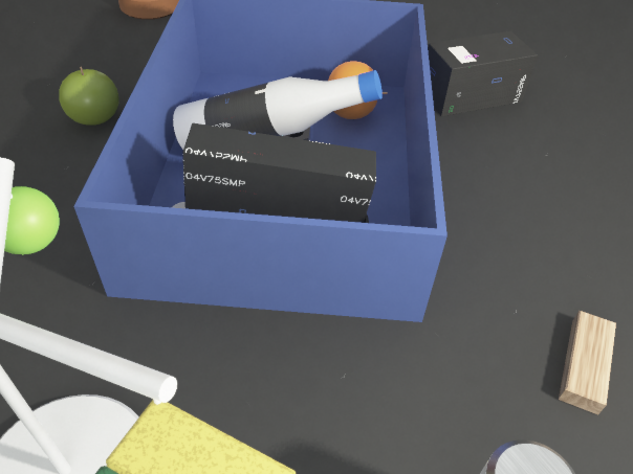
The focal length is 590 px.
i need the depth for the bottle at column 277, row 105
Answer in a sentence. -> Measured from the camera, the bottle at column 277, row 105 is 0.622 metres away.
Where along the depth axis is the ball at column 30, row 221, counting from the camera? Answer in a sentence. -> The distance between the camera and the ball at column 30, row 221 comes out to 0.356 metres.
How far is the ball at column 30, row 221 from the point at column 129, row 457? Answer in a sentence. -> Taking depth into account, the ball at column 30, row 221 and the point at column 129, row 457 are 0.191 metres apart.
